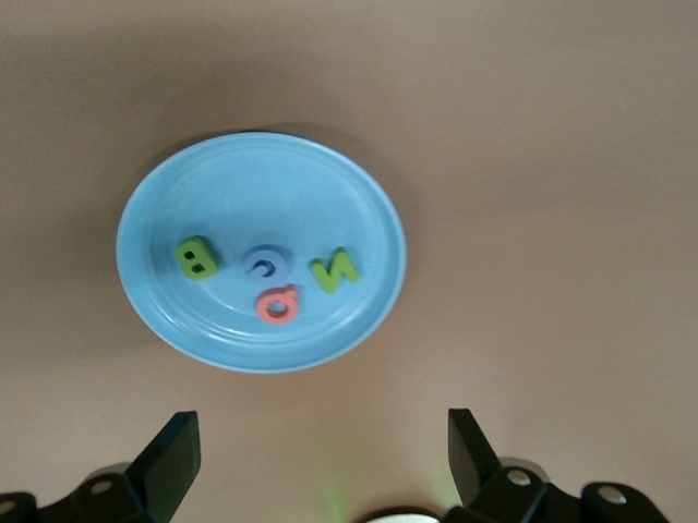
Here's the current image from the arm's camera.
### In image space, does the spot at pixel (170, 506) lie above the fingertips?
No.

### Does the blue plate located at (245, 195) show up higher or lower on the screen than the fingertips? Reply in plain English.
In the photo, the blue plate located at (245, 195) appears higher than the fingertips.

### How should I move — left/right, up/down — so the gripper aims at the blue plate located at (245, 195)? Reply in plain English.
For the TCP to aim directly at the blue plate, the required in-plane correction is 6.0 cm left and 9.1 cm up.

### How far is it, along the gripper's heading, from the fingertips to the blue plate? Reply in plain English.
The remaining forward travel before the fingers are even with the blue plate is 13.6 cm.

